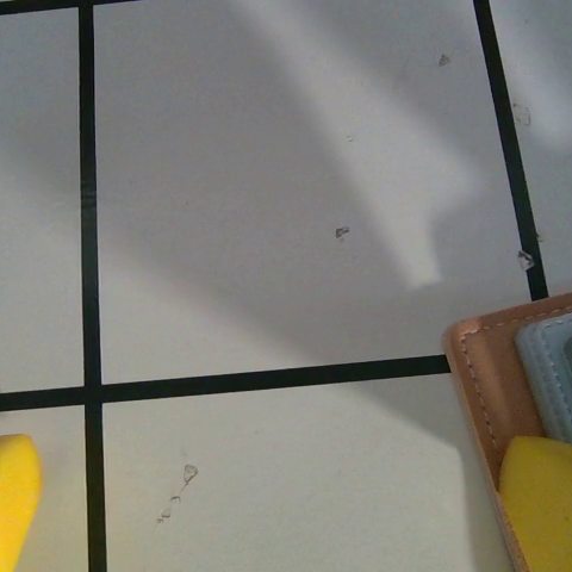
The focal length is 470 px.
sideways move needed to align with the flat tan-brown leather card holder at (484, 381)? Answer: Right: 4.5 centimetres
